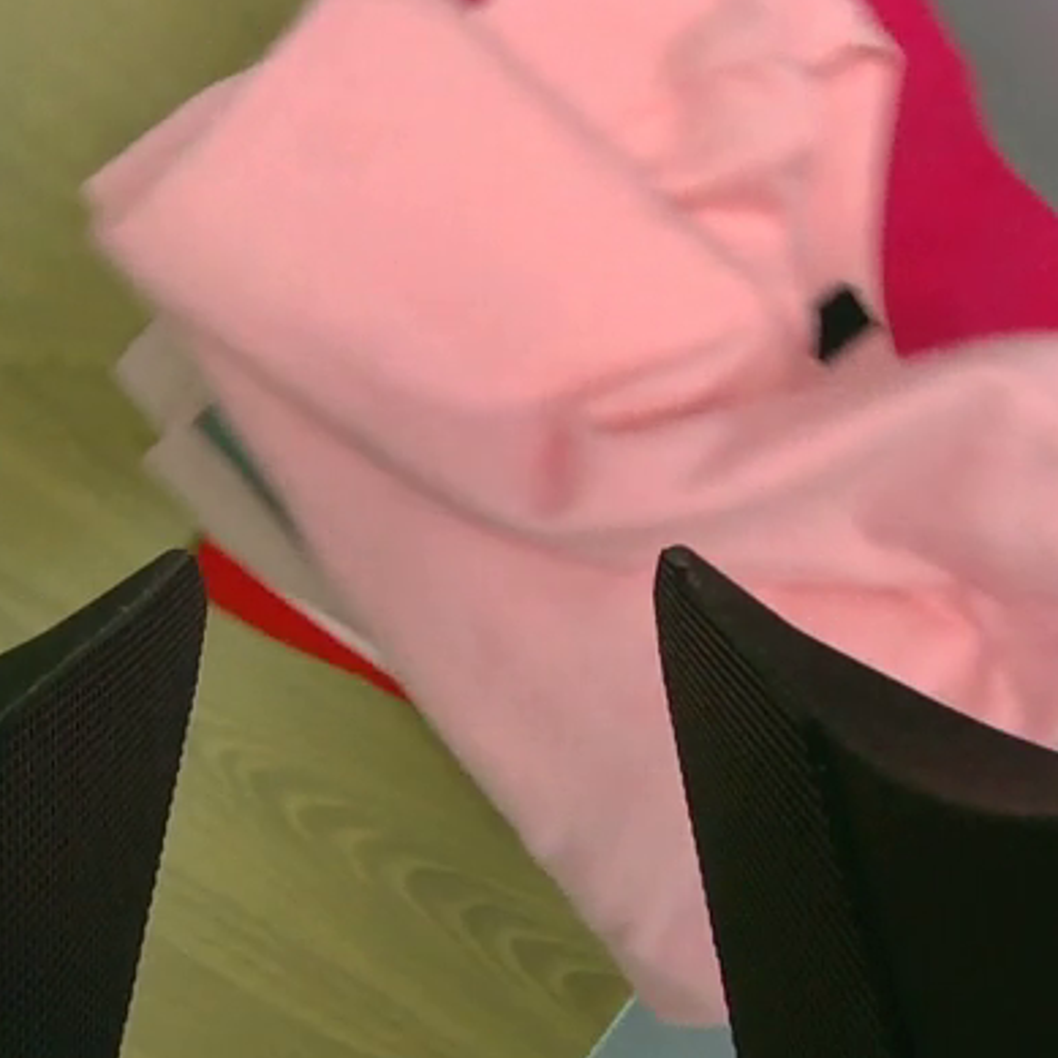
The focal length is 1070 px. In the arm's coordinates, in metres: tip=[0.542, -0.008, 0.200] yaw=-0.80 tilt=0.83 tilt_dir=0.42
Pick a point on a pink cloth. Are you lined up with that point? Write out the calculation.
Pink cloth: pixel (493, 259)
Spot straight below the gripper: (282, 474)
Gap right in the image ≈ 0.045 m
Gap up in the image ≈ 0.048 m
Image right, in the arm's axes = (cos(yaw), sin(yaw)) = (cos(-0.80), sin(-0.80)) = (0.697, -0.717)
Image up, in the arm's axes = (-sin(yaw), cos(yaw)) = (0.717, 0.697)
Move = gap right × image right + gap up × image up = 0.045 × (0.697, -0.717) + 0.048 × (0.717, 0.697) = (0.066, 0.001) m
Goal = tip + move = (0.542, -0.008) + (0.066, 0.001) = (0.608, -0.007) m
Length of the move = √(0.066² + 0.001²) = 0.066 m
Lined up (within 0.02 m)? 0.066 ≥ 0.02, so no
